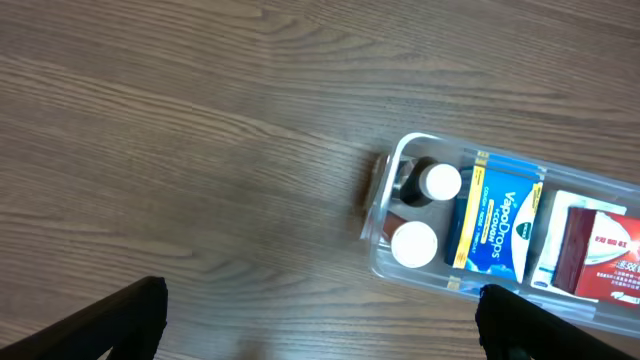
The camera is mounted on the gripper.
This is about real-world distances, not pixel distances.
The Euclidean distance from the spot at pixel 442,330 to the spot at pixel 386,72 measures 313mm.
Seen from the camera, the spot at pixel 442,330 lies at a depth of 387mm.
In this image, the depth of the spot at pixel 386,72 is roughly 374mm.
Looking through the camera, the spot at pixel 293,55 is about 368mm away.
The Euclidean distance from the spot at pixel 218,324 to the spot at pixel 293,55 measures 319mm.
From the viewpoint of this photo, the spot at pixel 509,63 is 382mm away.
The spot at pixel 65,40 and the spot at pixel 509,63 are 506mm apart.
